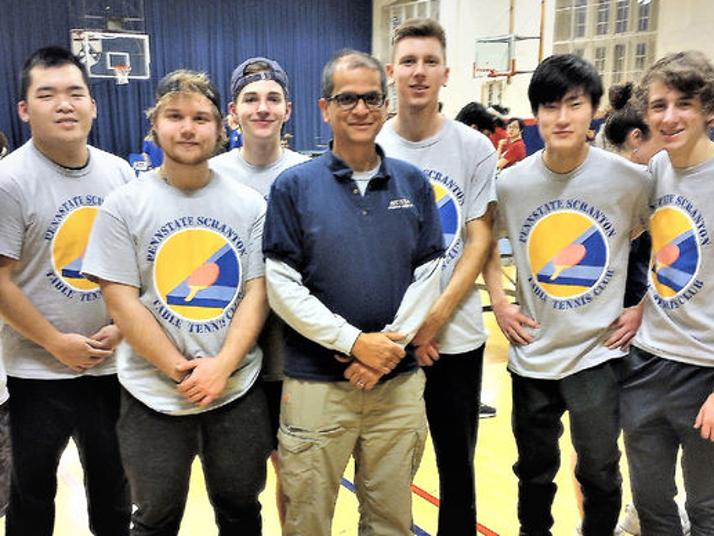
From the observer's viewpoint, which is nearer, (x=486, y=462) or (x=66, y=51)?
(x=66, y=51)

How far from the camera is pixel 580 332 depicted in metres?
2.37

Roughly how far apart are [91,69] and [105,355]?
1351cm

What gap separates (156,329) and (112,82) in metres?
15.9

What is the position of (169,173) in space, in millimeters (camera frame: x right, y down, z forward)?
(-556, -279, 2223)

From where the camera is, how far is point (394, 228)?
220 centimetres

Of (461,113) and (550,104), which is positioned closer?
(550,104)

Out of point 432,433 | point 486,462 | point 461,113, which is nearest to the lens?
point 432,433

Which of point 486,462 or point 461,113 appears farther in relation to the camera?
point 461,113

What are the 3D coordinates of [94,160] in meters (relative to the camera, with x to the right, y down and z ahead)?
(-0.89, -0.36, 2.56)

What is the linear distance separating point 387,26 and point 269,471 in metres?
14.5

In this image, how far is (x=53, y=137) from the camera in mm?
2411

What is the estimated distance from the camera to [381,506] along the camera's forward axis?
226cm

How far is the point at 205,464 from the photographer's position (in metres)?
2.27

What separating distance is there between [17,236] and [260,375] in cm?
87

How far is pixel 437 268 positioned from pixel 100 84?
636 inches

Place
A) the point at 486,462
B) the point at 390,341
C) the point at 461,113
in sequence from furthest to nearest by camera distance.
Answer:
the point at 461,113, the point at 486,462, the point at 390,341

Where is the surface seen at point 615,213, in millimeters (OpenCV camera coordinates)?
(828, -175, 2342)

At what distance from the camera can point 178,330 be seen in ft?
7.23

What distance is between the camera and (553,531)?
3.14m

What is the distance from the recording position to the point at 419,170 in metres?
2.30

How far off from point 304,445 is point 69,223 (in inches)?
41.5

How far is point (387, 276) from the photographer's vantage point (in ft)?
7.18
